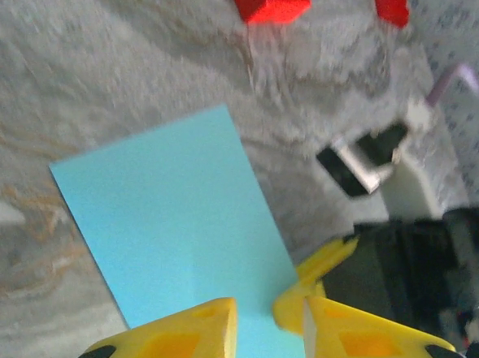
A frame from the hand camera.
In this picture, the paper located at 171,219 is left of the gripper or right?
left
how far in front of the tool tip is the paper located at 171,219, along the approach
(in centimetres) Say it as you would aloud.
ten centimetres
